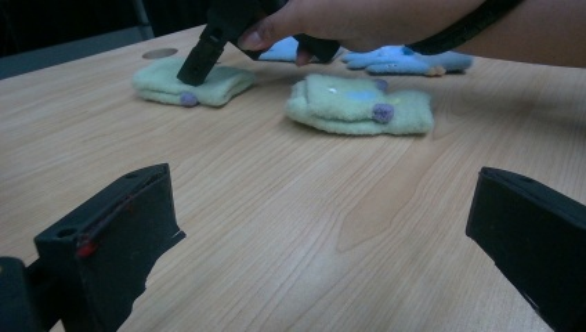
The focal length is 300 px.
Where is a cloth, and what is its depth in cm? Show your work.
Position in the image: (391, 60)
Endpoints: (342, 59), (471, 62)
Span in the image = √((471 − 342)² + (62 − 59)²) = 129 px
Real span ≈ 13.8 cm
Depth = focal length × real span / span in the image = 300 × 13.8 / 129 = 32.1 cm
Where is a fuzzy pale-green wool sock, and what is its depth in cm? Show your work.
Position in the image: (347, 107)
Endpoints: (288, 101), (430, 112)
Span in the image = √((430 − 288)² + (112 − 101)²) = 142 px
Real span ≈ 10.9 cm
Depth = focal length × real span / span in the image = 300 × 10.9 / 142 = 23.0 cm
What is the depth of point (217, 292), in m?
0.138
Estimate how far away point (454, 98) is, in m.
0.276
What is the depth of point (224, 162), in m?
0.216
